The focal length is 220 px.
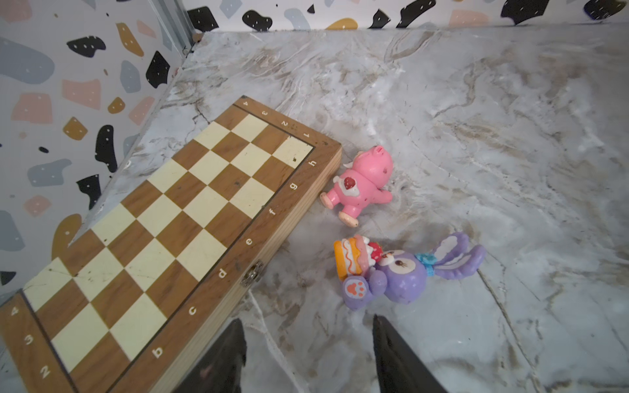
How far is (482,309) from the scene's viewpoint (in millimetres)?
151

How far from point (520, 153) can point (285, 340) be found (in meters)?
0.259

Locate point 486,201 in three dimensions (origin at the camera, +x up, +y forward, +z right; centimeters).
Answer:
(0.2, 18.7, 14.9)

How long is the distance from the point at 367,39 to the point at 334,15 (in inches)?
3.26

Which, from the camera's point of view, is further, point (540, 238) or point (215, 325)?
point (540, 238)

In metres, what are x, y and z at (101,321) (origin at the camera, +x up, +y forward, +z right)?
(-0.068, 0.136, -0.130)

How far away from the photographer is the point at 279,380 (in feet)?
0.460

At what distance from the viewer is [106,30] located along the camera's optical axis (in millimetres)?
278

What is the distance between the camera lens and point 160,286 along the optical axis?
143 millimetres

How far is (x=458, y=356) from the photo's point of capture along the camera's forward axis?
14.0 centimetres

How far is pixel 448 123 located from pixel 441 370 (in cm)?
20.8

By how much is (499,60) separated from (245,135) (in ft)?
1.045

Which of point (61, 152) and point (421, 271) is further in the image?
point (61, 152)

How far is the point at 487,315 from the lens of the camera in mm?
149

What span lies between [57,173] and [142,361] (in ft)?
0.798

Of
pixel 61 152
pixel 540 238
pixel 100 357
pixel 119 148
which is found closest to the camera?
pixel 100 357

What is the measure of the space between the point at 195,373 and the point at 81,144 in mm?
327

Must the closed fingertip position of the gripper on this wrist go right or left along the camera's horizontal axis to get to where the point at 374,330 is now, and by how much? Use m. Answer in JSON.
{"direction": "right", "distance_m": 0.026}

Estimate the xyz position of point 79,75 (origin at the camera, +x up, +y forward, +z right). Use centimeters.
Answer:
(14.0, 25.5, -26.7)

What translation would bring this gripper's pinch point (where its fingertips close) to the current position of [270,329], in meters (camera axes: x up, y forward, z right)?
(-0.031, 0.058, -0.028)

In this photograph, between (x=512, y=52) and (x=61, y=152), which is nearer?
(x=61, y=152)

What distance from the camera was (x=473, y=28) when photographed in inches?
12.24

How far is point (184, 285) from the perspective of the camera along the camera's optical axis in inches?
5.60

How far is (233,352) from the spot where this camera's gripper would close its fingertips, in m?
0.032

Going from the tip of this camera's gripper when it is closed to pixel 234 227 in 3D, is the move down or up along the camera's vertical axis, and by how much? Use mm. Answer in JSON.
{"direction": "up", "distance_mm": 35}

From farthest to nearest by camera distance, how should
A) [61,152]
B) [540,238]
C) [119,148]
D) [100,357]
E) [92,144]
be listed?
1. [119,148]
2. [92,144]
3. [61,152]
4. [540,238]
5. [100,357]

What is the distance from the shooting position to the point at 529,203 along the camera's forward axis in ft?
0.602
